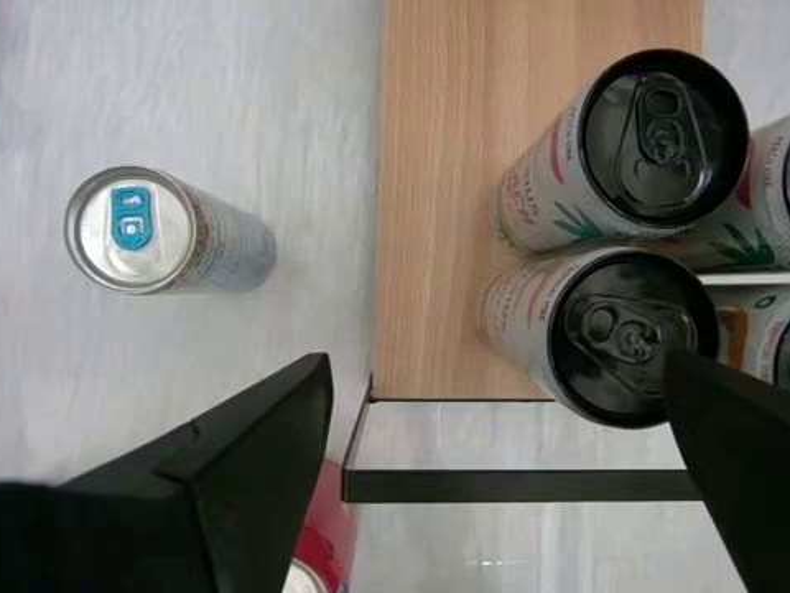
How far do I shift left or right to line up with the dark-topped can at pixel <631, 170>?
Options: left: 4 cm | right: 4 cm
right: 4 cm
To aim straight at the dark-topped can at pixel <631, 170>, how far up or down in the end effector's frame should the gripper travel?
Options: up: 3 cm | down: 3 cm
up: 3 cm
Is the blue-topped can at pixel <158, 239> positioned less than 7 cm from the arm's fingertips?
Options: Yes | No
No
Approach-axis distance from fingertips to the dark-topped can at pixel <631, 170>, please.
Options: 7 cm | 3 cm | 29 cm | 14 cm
7 cm
